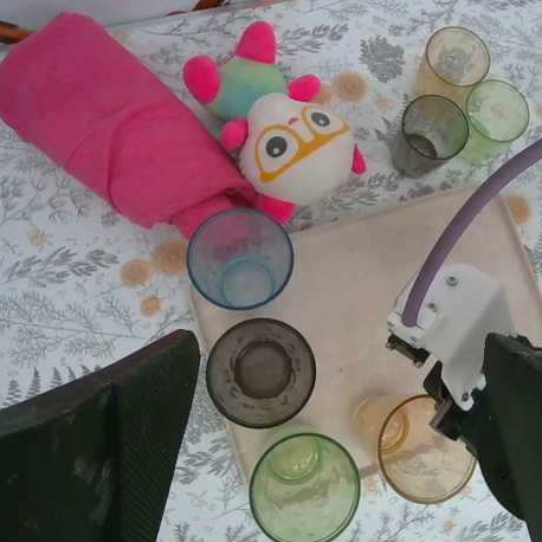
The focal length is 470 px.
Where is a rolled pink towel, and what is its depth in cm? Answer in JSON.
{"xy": [104, 115], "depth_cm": 43.5}
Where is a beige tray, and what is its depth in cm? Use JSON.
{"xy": [352, 263], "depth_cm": 52.2}
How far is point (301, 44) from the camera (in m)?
0.562
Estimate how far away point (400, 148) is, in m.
0.499
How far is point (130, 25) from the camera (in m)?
0.535
